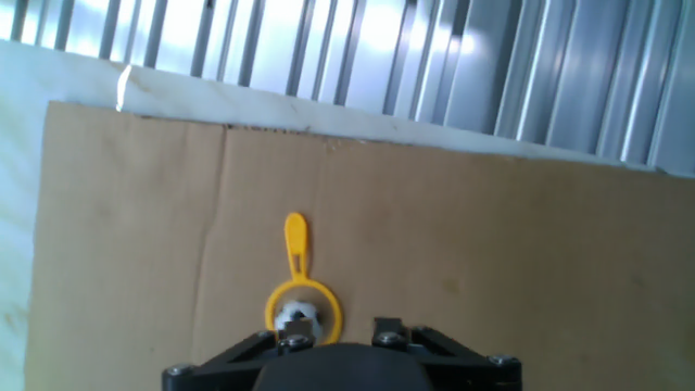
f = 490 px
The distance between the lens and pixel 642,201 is 0.370 metres.
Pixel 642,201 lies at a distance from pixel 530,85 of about 0.120 metres.
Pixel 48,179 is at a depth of 0.401 metres.
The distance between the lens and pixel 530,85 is 0.382 metres.
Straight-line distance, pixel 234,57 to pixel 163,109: 0.071 metres.
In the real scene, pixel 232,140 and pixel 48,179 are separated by 0.156 metres, point to point.
